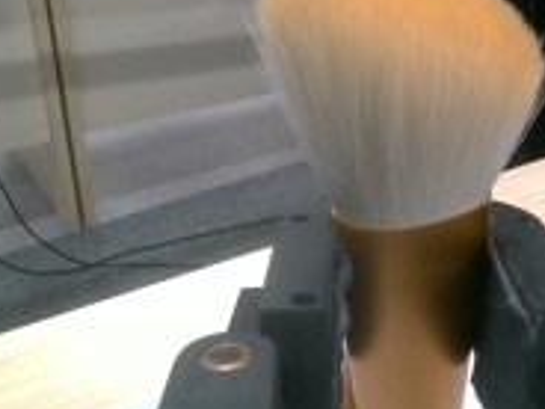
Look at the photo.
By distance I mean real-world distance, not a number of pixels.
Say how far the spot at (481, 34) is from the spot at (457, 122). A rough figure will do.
The actual distance between the spot at (481, 34) and the spot at (457, 122) is close to 0.01m.
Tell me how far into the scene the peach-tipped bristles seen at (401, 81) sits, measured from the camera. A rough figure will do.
The distance from the camera to the peach-tipped bristles seen at (401, 81) is 0.08m.
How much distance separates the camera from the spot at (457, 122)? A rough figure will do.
The estimated depth of the spot at (457, 122) from the camera is 0.08m.
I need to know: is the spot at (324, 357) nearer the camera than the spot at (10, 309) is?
Yes
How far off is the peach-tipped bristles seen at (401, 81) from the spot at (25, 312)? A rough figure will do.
A straight line from the spot at (25, 312) to the peach-tipped bristles seen at (401, 81) would be 1.36m long.
